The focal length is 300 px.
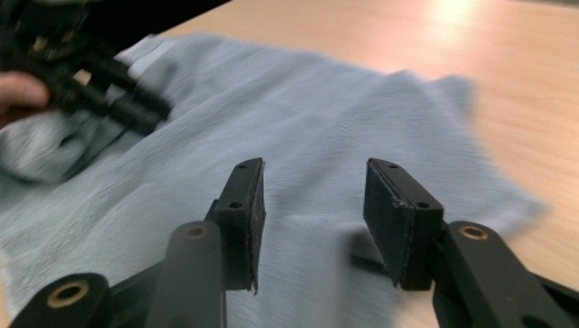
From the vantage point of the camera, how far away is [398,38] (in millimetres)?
356

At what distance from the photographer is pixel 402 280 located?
78 millimetres

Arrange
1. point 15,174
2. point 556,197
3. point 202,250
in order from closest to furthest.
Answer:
point 202,250, point 556,197, point 15,174

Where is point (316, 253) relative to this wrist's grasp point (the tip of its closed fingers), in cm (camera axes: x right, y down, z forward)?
(0.8, 5.0, 7.6)

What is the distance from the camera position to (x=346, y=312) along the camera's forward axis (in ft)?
0.547

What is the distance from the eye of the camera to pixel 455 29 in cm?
34.9

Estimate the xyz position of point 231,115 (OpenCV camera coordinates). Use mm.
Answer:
(-61, -51, 313)

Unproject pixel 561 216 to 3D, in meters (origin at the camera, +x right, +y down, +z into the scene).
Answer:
(0.167, 0.033, 0.181)

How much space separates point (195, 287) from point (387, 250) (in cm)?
5.8

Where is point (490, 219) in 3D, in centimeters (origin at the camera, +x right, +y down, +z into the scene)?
(12.8, 3.5, 18.7)

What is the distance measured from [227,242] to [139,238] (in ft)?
0.607

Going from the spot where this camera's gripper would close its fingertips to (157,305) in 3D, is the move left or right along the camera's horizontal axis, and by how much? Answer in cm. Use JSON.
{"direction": "left", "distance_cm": 3.0}

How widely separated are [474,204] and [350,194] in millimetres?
82

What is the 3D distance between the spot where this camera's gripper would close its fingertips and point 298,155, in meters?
0.141

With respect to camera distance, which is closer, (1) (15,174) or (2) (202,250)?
(2) (202,250)

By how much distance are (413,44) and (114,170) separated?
345 millimetres

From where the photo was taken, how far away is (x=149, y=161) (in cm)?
27.8

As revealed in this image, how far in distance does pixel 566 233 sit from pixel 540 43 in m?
0.227

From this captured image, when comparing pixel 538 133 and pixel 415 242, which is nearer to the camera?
pixel 415 242

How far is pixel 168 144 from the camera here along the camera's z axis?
28.9cm

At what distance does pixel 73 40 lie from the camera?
275 mm

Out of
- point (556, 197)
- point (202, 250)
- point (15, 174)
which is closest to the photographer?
point (202, 250)

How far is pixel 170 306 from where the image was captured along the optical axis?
4.8 centimetres

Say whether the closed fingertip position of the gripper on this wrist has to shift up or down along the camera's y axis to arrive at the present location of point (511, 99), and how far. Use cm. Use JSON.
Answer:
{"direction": "up", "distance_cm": 6.2}

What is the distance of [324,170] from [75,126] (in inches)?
9.26

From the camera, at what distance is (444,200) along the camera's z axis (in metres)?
0.202

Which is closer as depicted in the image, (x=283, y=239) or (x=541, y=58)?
(x=283, y=239)
